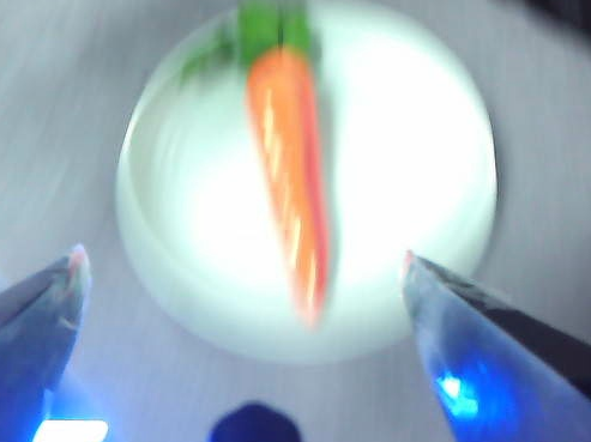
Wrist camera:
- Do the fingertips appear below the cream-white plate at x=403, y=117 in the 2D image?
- Yes.
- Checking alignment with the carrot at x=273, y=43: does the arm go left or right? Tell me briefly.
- Right, as far as I can tell.
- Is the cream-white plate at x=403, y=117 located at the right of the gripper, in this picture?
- Yes.
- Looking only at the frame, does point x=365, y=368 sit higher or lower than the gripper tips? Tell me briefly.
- Point x=365, y=368 is lower in the frame.
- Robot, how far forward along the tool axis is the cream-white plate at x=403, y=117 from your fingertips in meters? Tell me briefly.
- About 0.181 metres along the axis.
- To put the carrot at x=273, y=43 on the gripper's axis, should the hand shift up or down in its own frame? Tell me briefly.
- Go up.
